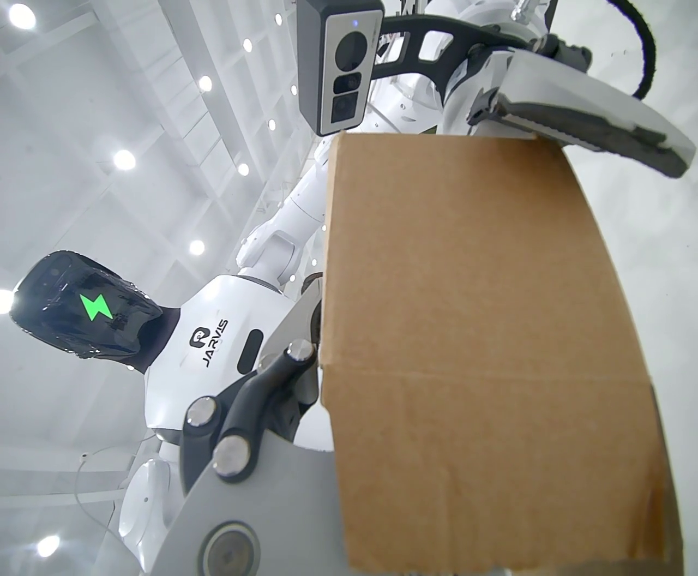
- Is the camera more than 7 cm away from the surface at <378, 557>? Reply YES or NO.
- NO
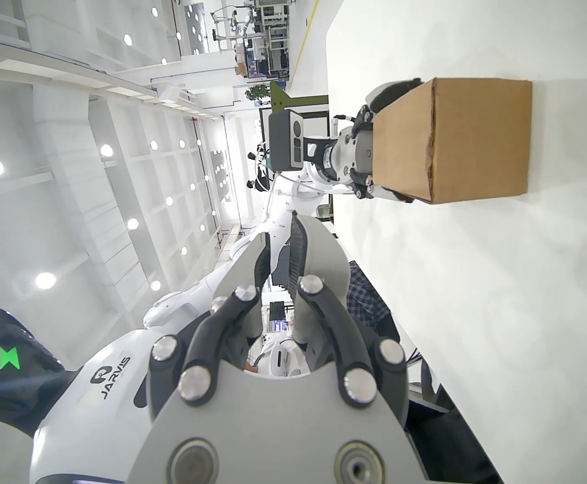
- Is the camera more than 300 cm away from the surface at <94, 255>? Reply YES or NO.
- YES
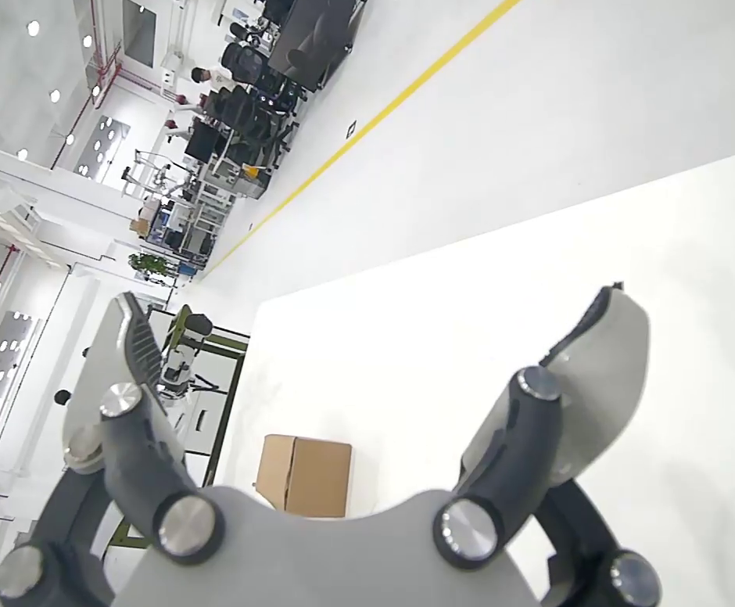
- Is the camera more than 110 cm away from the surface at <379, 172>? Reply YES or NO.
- YES
